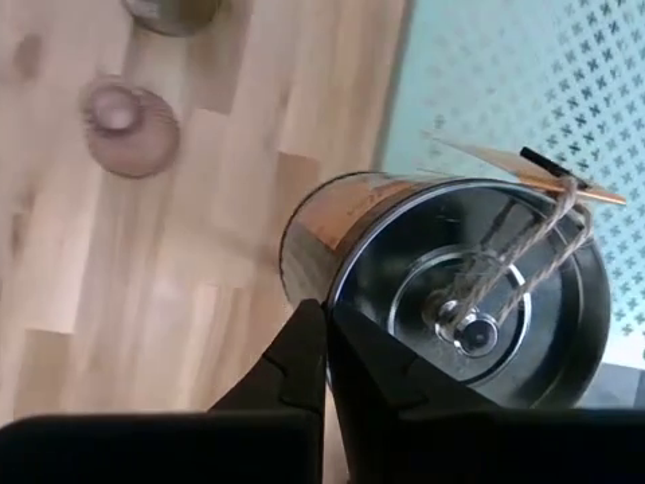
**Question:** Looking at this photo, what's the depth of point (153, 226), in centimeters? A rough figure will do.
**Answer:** Somewhere near 33 centimeters.

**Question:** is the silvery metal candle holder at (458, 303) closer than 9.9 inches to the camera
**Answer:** Yep

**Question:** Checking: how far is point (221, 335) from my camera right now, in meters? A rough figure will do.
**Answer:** I'd estimate 0.36 meters.

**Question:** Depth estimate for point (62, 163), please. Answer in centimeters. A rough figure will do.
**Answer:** About 31 centimeters.

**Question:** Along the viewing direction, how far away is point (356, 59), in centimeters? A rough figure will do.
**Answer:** That's 37 centimeters.

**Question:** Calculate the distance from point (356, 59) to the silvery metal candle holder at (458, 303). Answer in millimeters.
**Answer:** Roughly 319 millimeters in a straight line.

